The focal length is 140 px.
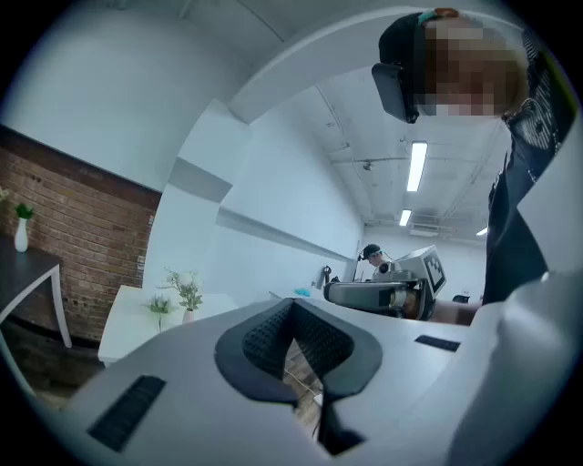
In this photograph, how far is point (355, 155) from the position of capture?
6.671ft

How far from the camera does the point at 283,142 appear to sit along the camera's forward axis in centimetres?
133.3

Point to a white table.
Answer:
(123, 319)

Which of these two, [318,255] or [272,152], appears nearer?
[272,152]

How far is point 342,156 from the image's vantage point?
6.591 ft

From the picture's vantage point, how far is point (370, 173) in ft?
7.698

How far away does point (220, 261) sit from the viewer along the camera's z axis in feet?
3.597

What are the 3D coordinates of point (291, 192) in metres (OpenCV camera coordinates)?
(0.001, -0.458, 1.512)

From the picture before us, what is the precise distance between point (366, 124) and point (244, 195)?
186.4 cm

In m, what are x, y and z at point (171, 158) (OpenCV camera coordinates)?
(-0.620, -0.384, 0.523)

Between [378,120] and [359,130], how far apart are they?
1.009 ft

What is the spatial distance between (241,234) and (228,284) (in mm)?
487

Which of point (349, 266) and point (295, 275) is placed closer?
point (295, 275)

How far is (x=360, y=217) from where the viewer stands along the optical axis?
3.738 meters

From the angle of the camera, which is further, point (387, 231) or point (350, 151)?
point (387, 231)

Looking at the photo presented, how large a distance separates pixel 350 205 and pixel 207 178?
2.991m

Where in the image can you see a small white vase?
(20, 236)

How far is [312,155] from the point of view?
1.765 meters

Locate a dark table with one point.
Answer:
(22, 267)

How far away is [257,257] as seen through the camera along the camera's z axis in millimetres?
1395
